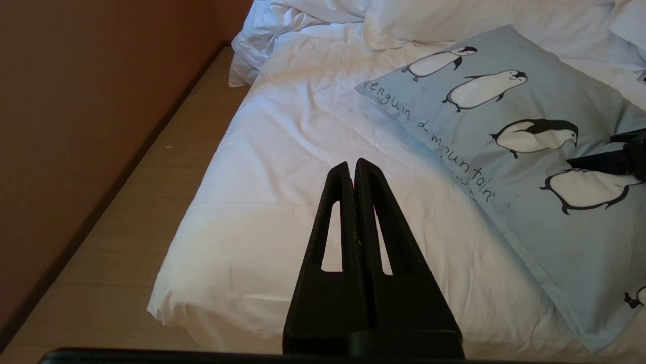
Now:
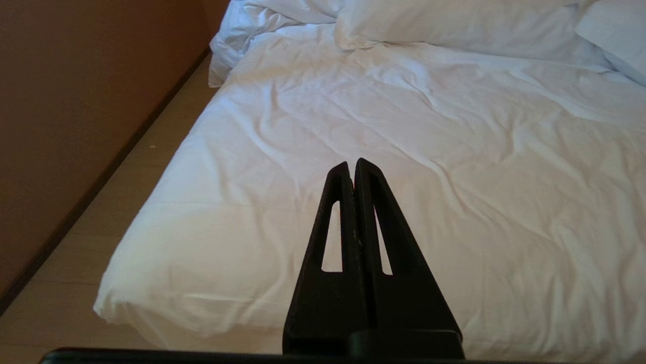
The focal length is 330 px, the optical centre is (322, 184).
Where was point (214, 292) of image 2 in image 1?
[276, 293]
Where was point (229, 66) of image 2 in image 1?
[251, 66]
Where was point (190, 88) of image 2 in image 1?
[203, 88]
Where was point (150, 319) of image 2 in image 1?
[207, 321]
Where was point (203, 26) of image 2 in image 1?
[214, 25]
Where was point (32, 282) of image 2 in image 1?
[56, 284]
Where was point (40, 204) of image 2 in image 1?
[63, 205]
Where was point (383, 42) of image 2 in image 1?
[412, 42]
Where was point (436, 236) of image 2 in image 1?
[497, 235]
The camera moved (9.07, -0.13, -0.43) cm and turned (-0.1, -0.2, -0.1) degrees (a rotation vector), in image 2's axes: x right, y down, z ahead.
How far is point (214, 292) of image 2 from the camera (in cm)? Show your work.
In image 1: (276, 293)
Lens distortion: small
With the camera's turn undone = (276, 293) rotated by (0.1, 0.2, 0.1) degrees = (277, 292)
Shift in x = 277 − 214 = 63 px
Pixels from centre = 277 − 322 = -45 px
Depth = (focal length × move right − pixels from centre × move ahead) / shift = (330 × 9.07 − (-45) × (-0.43)) / 63 = (2993.1 − 19.35) / 63 = 2973.75 / 63 = 47.2 cm
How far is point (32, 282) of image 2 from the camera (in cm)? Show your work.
In image 1: (56, 284)
Lens distortion: small
With the camera's turn undone = (56, 284) rotated by (0.1, 0.2, 0.1) degrees = (58, 283)
Shift in x = 58 − 32 = 26 px
Pixels from centre = 58 − 322 = -264 px
Depth = (focal length × move right − pixels from centre × move ahead) / shift = (330 × 9.07 − (-264) × (-0.43)) / 26 = (2993.1 − 113.52) / 26 = 2879.58 / 26 = 110.8 cm
